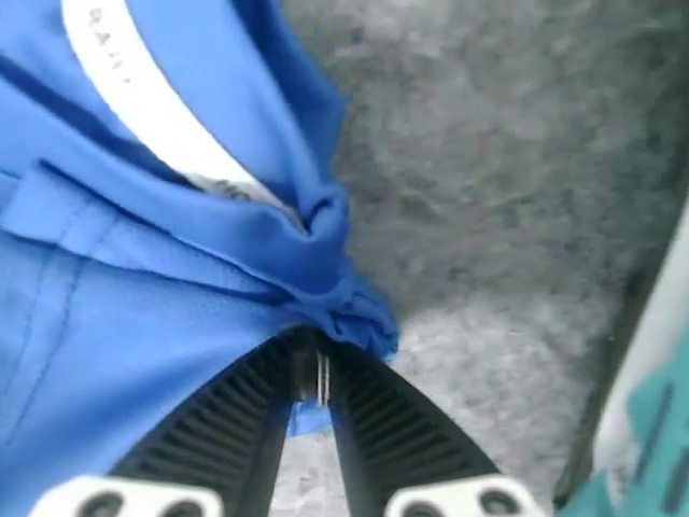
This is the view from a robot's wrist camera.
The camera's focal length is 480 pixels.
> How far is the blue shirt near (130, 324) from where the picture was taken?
Roughly 12.6cm from the viewpoint.
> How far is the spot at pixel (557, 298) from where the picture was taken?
Roughly 11.9cm from the viewpoint.
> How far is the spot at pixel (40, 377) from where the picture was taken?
Roughly 13.1cm from the viewpoint.
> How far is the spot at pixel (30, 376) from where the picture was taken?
Roughly 13.0cm from the viewpoint.
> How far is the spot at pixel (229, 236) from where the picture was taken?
Roughly 11.8cm from the viewpoint.
